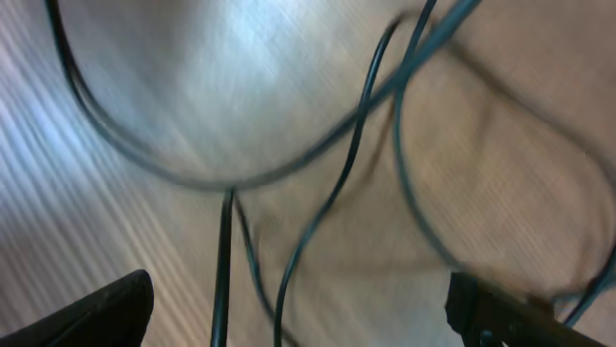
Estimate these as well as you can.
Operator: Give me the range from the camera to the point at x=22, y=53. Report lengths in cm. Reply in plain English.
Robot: The depth of the point at x=22, y=53 is 18.0 centimeters.
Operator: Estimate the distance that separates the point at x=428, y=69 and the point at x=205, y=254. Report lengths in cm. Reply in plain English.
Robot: The point at x=428, y=69 and the point at x=205, y=254 are 15.5 centimeters apart.
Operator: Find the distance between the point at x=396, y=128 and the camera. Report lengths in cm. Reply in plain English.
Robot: The point at x=396, y=128 has a depth from the camera of 16.3 centimeters.
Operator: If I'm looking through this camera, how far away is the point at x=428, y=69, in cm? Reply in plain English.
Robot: The camera's distance to the point at x=428, y=69 comes out to 16.1 centimeters.
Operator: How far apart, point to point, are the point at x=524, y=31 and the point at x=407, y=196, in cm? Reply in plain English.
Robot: In the real scene, the point at x=524, y=31 and the point at x=407, y=196 are separated by 10.2 centimeters, point to point.
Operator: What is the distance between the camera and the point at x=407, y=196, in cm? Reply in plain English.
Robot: From the viewpoint of this photo, the point at x=407, y=196 is 16.2 centimeters away.
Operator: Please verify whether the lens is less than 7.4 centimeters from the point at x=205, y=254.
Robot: No
